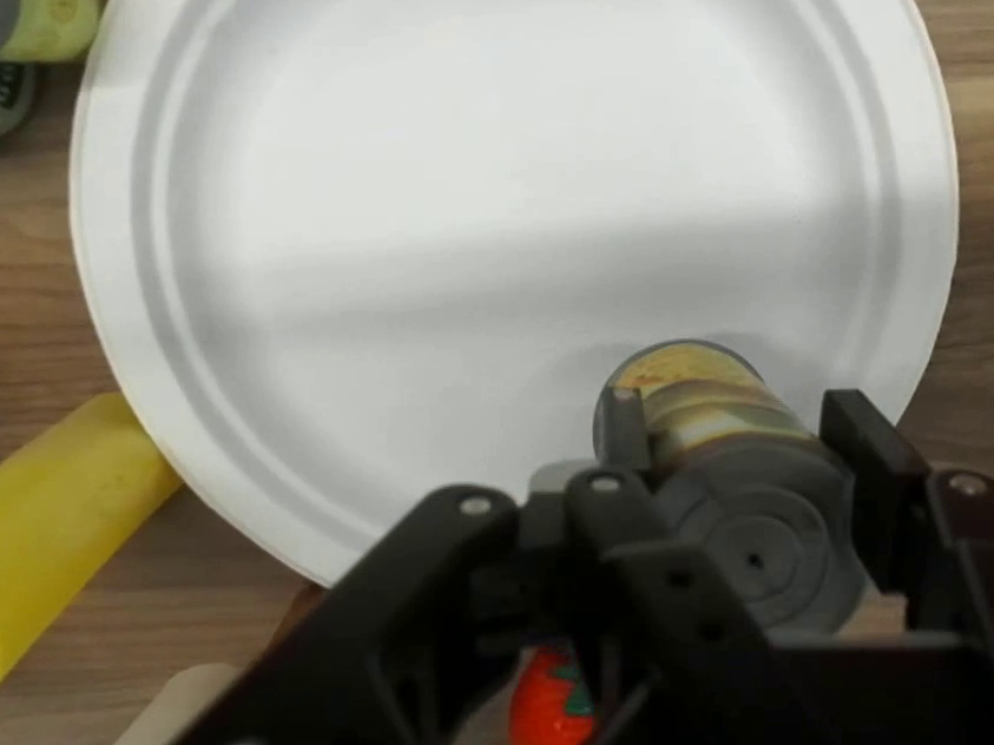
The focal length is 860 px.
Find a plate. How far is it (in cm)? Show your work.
Location: (505, 136)
Edge pixels: (74, 239), (955, 239)
Size in the image = 955 − 74 = 881 px
True size ≈ 21.8 cm
Distance from the camera = focal length × true size ÷ size in the image = 860 × 21.8 ÷ 881 = 21.3 cm
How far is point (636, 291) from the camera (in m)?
0.233
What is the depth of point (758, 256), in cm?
22.9
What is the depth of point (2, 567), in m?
0.180
